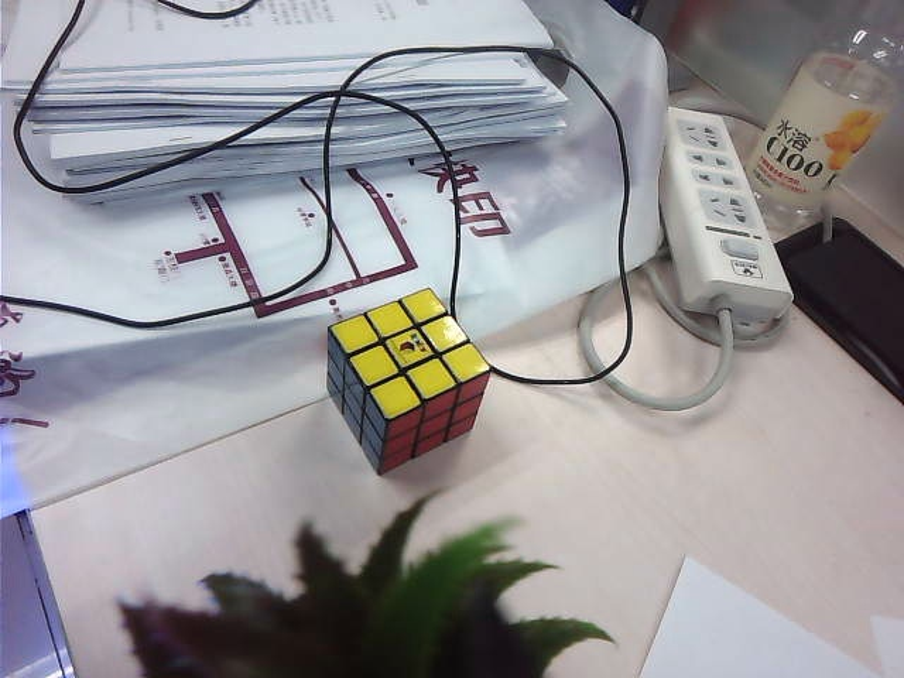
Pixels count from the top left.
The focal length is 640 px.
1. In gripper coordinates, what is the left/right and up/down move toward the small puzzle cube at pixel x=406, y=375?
0.7in left, 3.3in down
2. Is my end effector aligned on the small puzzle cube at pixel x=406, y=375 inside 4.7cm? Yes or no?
No
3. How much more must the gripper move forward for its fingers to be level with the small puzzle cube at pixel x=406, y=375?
6.8in
